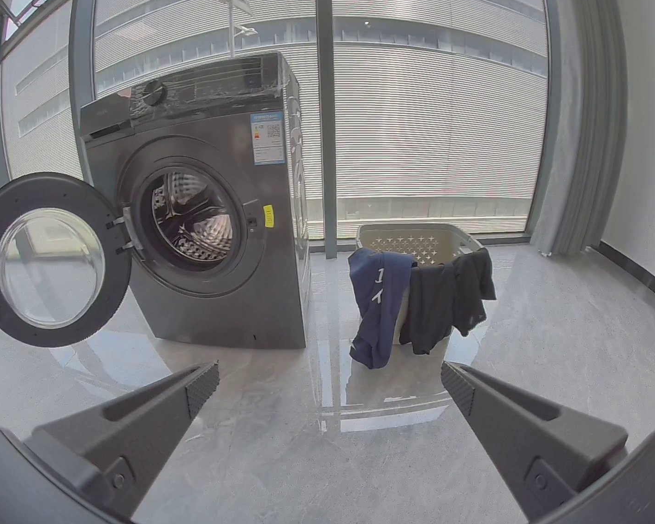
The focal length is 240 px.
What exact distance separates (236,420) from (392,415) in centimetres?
42.2

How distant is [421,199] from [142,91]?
1398 mm

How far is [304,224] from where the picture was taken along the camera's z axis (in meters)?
0.767

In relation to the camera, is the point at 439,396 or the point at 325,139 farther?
the point at 325,139

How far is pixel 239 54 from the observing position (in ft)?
2.922

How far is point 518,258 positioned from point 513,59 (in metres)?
1.235

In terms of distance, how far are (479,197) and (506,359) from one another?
1076 millimetres

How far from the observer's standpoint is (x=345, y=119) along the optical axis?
1123 millimetres

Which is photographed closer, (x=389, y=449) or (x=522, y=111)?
(x=389, y=449)

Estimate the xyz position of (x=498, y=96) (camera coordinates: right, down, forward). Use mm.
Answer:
(1022, -960, 1036)

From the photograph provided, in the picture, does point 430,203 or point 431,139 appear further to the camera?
point 430,203

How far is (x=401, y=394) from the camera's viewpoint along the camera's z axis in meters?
0.637

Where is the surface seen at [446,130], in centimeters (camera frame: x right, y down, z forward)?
(67.9, -73.3, 115.4)

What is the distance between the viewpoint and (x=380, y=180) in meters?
1.296

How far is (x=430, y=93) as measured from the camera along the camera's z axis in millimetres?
1052

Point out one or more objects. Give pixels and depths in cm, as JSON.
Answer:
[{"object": "blue shirt", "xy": [378, 305], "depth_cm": 62.4}, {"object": "black garment", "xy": [444, 300], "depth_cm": 63.0}]

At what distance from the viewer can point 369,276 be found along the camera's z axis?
23.92 inches

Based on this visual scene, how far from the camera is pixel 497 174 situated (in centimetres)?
128.7
